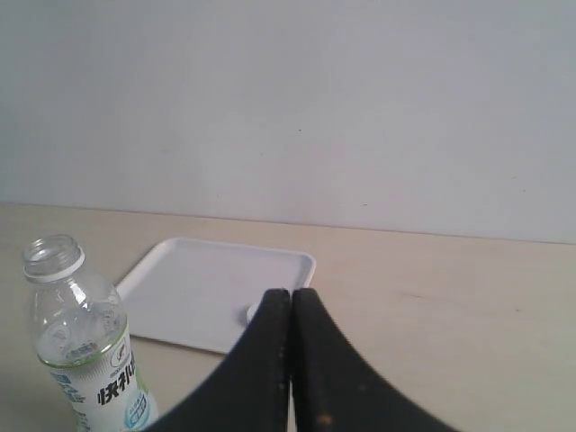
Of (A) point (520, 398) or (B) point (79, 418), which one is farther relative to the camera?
(A) point (520, 398)

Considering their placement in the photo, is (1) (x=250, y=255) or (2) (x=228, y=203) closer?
(1) (x=250, y=255)

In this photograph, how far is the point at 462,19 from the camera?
0.52m

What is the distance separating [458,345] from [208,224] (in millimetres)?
441

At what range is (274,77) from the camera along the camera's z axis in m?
0.62

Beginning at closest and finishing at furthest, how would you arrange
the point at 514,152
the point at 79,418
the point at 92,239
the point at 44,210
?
the point at 79,418, the point at 514,152, the point at 92,239, the point at 44,210

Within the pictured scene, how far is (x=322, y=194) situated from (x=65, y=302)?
1.428ft

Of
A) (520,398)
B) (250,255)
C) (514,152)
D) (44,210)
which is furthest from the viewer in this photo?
(44,210)

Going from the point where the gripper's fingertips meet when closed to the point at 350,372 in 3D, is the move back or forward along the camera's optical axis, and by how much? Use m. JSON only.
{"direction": "back", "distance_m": 0.042}

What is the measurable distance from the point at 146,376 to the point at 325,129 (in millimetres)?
391

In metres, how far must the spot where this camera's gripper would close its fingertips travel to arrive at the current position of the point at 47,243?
0.28

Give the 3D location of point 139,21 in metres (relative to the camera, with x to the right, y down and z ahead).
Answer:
(-0.206, -0.248, 0.627)

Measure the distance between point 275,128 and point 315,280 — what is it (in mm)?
229

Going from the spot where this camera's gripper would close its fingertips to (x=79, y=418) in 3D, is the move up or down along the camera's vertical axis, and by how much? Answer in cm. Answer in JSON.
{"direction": "down", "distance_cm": 15.6}

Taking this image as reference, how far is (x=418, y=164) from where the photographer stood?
0.63m

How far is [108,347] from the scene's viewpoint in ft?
1.17

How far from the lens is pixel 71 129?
2.528ft

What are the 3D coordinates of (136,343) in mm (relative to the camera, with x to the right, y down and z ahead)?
(-182, 176, 540)

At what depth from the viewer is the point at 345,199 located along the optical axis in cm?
69.4

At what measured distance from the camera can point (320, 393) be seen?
0.232 ft

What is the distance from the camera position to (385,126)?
0.61 metres

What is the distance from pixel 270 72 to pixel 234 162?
0.17 m

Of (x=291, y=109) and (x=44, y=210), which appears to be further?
(x=44, y=210)

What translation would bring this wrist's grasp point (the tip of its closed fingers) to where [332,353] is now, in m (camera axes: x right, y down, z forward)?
(0.007, -0.004, -0.036)

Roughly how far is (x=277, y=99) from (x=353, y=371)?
581 millimetres

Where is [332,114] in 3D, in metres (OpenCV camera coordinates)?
(0.064, -0.117, 0.623)

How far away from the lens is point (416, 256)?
0.64 meters
